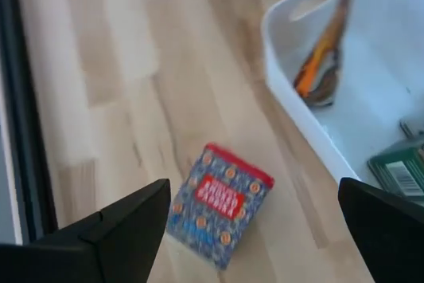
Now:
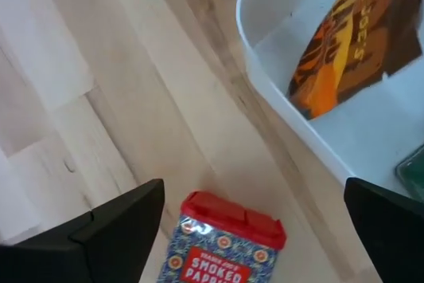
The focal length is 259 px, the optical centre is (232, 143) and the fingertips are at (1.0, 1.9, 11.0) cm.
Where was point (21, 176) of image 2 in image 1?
[93, 122]
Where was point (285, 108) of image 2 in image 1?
[289, 97]
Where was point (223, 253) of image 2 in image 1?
[228, 181]
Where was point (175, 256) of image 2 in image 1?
[194, 178]
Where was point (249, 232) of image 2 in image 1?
[249, 168]
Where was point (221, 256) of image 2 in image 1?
[226, 184]
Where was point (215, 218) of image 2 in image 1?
[227, 155]
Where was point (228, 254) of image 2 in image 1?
[231, 183]
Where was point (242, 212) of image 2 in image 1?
[246, 162]
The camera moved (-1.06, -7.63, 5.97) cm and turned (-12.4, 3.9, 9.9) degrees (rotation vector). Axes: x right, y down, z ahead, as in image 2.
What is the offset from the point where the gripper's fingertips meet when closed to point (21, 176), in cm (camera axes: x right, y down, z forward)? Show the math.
Match in image 1: (93, 122)
Lens distortion: small
Corrected for the turn = (93, 122) rotated by (12.4, -3.9, -9.9) degrees = (58, 90)
Parallax in y = 90 - 176 = -86 px
Pixels from centre = 90 - 143 = -53 px
Depth = (focal length * move down - pixels from centre * move ahead) / parallax = (259 * (-7.63) - (-53) * 5.97) / (-86) = (-1976.17 - (-316.41)) / (-86) = -1659.76 / (-86) = 19.3 cm
Right of the camera ≈ -16.0 cm
Down from the camera ≈ 2.5 cm
From the fingertips = (right, down, depth) - fingertips = (-16.0, 2.5, 19.3) - (1.0, 1.9, 11.0) = (-17.0, 0.6, 8.3) cm
Would the fingertips close on that exact spot? no
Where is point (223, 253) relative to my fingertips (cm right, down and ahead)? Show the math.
Match in image 1: (228, 181)
Lens distortion: small
Corrected for the turn = (228, 181) rotated by (12.4, -3.9, -9.9) degrees = (212, 127)
Parallax in y = 127 - 253 = -126 px
Pixels from centre = 127 - 143 = -16 px
Depth = (focal length * move down - pixels from centre * move ahead) / parallax = (259 * (-7.63) - (-16) * 5.97) / (-126) = (-1976.17 - (-95.52)) / (-126) = -1880.65 / (-126) = 14.9 cm
Right of the camera = (x - centre x) * depth / focal length = (223 - 232) * 14.9 / 259 = -0.5 cm
Down from the camera = (y - centre y) * depth / focal length = (253 - 143) * 14.9 / 259 = 6.3 cm
From the fingertips = (right, down, depth) - fingertips = (-0.5, 6.3, 14.9) - (1.0, 1.9, 11.0) = (-1.5, 4.4, 3.9) cm
Would the fingertips close on that exact spot? no
